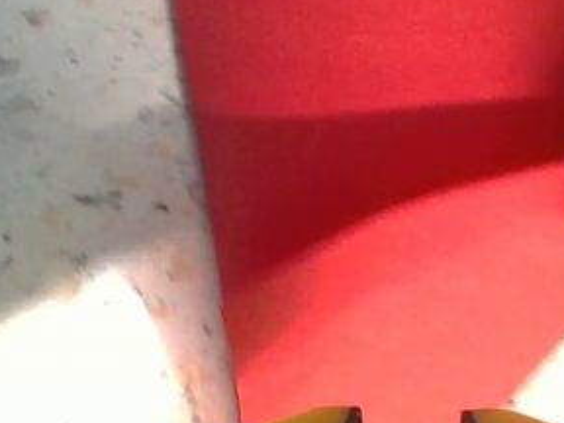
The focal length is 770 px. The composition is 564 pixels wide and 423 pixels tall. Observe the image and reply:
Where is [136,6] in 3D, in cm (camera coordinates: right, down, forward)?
(-2.0, -2.9, 10.9)

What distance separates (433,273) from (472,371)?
0.087 feet

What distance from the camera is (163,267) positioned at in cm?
12.2

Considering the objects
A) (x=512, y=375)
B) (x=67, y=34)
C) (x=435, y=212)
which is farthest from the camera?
(x=512, y=375)

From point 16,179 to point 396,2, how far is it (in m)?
0.060

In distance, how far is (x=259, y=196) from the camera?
123mm

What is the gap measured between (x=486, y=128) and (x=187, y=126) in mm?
48

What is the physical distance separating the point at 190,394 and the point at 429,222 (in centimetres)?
4.9

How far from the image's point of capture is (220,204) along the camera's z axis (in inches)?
4.80

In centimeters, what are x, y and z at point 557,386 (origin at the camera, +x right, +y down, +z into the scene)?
(6.8, 4.3, 18.2)

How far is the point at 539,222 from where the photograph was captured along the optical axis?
5.26 inches

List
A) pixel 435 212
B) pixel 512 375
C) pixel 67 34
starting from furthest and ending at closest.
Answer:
1. pixel 512 375
2. pixel 435 212
3. pixel 67 34

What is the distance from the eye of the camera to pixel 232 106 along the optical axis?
0.117 m

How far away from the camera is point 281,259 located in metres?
0.128

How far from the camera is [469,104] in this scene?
12.1 centimetres

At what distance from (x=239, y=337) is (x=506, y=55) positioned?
6.4 cm

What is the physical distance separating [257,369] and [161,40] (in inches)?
2.27

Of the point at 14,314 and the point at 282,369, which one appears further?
the point at 282,369

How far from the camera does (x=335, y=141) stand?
122mm

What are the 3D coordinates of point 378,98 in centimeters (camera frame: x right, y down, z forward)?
(1.6, -1.8, 12.0)

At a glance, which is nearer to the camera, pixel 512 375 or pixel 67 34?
pixel 67 34

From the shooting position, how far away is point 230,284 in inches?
4.99

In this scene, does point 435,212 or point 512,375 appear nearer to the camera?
point 435,212
